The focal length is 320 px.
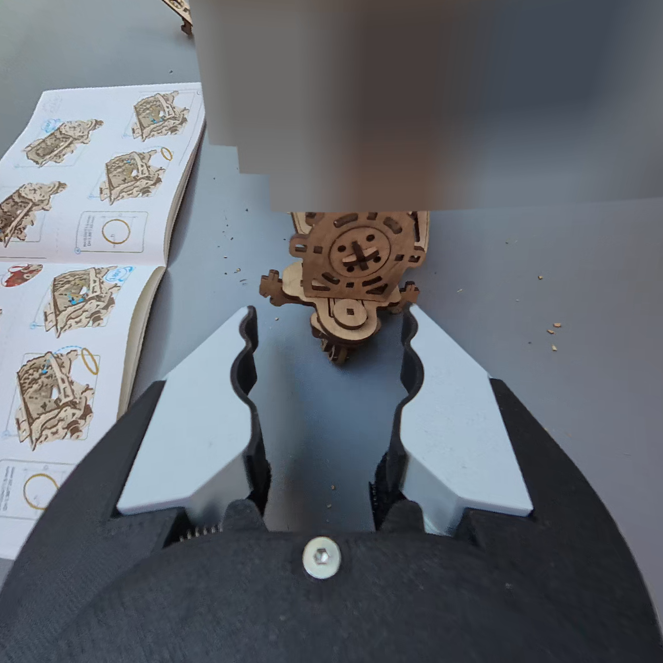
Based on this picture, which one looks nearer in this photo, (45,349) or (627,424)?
(627,424)

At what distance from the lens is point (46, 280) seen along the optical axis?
18.4 centimetres

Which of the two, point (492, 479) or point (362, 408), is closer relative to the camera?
point (492, 479)

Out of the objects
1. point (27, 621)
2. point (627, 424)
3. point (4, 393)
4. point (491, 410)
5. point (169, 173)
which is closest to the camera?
point (27, 621)

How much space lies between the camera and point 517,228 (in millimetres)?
174

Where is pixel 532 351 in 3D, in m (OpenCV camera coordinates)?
(0.097, 0.010, 0.153)

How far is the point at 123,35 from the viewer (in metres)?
0.27

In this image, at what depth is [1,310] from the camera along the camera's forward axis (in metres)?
0.18

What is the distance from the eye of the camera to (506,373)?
5.95 inches

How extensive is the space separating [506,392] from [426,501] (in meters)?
0.04

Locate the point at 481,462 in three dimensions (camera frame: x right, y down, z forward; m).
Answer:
(0.032, 0.028, 0.068)

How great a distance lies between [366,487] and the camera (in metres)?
0.14

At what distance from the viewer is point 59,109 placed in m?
0.24

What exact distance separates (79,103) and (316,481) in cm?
31.8

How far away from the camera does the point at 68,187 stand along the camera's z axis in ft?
0.68

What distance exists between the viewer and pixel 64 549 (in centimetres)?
5.5

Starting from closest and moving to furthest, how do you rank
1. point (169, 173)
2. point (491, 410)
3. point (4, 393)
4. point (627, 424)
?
point (491, 410) → point (627, 424) → point (4, 393) → point (169, 173)

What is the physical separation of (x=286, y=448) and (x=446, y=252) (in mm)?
131

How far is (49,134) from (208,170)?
0.13 m

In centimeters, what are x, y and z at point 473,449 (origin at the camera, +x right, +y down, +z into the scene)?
(3.2, 2.6, 7.1)

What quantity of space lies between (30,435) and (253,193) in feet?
0.57

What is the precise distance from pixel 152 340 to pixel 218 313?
39 millimetres
